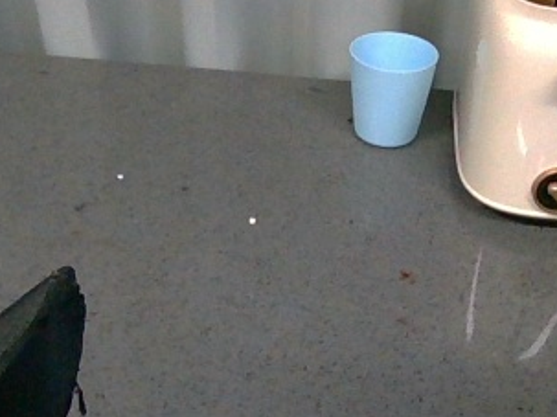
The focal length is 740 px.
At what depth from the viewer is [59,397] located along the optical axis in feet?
0.312

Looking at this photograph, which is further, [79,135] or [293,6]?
[293,6]

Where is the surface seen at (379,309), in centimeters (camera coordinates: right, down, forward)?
(6.7, 6.6, 48.7)

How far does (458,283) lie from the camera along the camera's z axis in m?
0.506

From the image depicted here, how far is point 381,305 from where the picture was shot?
0.490m

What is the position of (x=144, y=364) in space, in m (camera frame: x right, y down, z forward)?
(-0.079, 0.092, 0.453)

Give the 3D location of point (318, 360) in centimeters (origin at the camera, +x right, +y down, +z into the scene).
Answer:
(2.5, 9.1, 45.3)

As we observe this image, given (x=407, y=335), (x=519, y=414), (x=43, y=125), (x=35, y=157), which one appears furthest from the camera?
(x=43, y=125)

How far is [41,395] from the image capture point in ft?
0.294

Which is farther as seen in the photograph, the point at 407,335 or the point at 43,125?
the point at 43,125

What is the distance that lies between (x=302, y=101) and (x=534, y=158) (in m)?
0.268

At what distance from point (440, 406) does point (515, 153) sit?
0.641 ft

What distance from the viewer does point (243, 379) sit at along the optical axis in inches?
17.42

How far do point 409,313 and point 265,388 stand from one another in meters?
0.109

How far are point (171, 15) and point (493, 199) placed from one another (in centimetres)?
39.7

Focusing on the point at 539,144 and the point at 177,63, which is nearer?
the point at 539,144

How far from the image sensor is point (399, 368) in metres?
0.447

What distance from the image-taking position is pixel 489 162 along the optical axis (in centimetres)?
53.8

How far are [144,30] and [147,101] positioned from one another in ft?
0.356

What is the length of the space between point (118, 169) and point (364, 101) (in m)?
0.217

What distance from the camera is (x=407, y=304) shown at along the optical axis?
1.611 ft

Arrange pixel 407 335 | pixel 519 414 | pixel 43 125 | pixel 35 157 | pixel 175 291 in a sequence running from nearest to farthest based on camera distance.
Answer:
pixel 519 414 → pixel 407 335 → pixel 175 291 → pixel 35 157 → pixel 43 125

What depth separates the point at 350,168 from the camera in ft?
2.040
